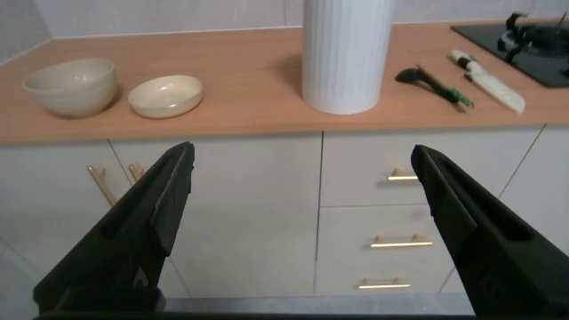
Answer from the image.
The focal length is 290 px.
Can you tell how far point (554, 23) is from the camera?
Roughly 79 centimeters.
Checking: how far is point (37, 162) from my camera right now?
Roughly 51 centimeters.
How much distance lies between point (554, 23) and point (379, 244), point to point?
Roughly 77 centimeters.
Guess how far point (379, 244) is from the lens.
Roughly 66 centimeters.
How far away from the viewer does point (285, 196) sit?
Roughly 57 centimeters.
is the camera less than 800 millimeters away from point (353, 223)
Yes.
